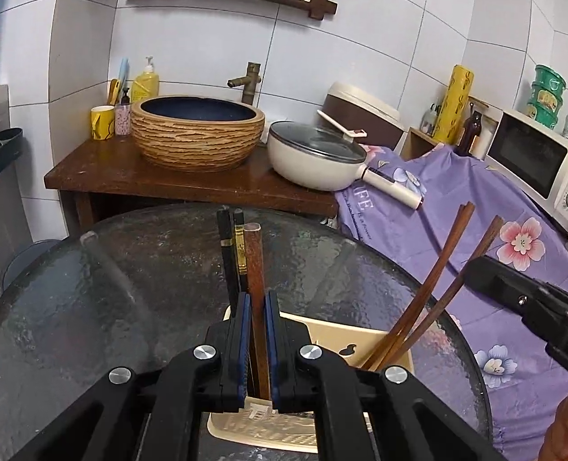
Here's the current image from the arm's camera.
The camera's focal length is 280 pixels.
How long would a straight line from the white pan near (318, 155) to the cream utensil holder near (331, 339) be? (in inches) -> 20.6
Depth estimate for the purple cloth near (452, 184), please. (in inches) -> 32.8
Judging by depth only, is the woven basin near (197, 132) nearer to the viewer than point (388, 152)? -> yes
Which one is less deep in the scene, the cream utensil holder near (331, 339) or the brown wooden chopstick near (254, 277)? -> brown wooden chopstick
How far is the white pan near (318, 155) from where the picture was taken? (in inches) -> 25.5
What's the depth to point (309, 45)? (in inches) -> 33.7
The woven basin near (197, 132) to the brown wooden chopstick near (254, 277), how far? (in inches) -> 21.6
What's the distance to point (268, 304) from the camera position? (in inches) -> 4.3
